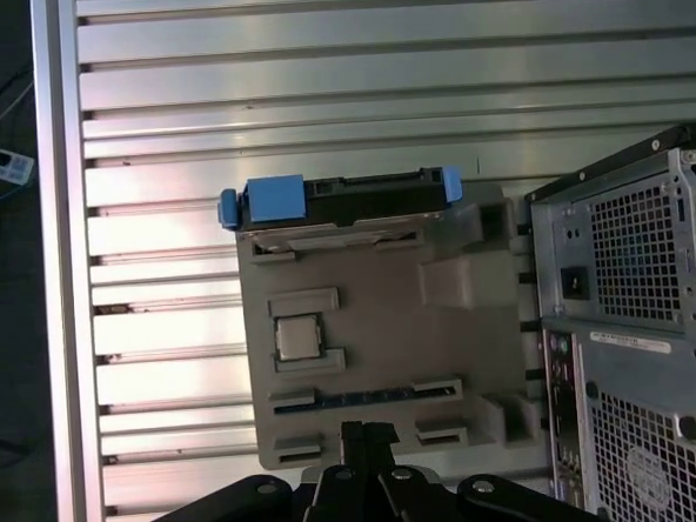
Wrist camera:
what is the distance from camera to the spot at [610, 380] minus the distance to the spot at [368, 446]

5.8 inches

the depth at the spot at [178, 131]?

14.9 inches

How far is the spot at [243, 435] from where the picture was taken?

14.5 inches

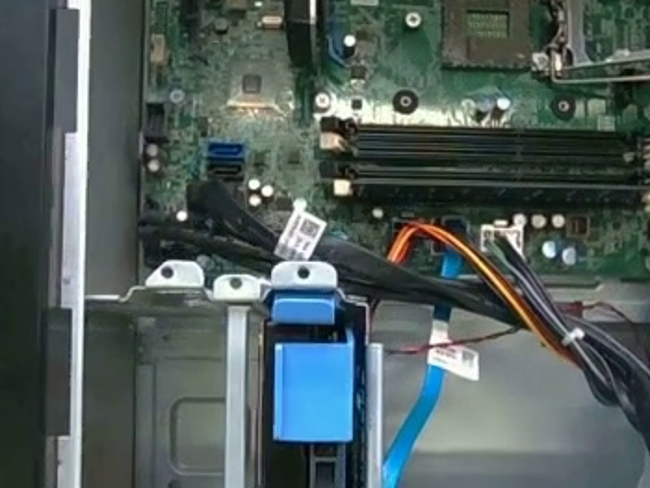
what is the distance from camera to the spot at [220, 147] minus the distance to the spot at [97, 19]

3.0 inches

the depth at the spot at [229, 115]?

13.6 inches

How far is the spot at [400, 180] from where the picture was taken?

12.3 inches

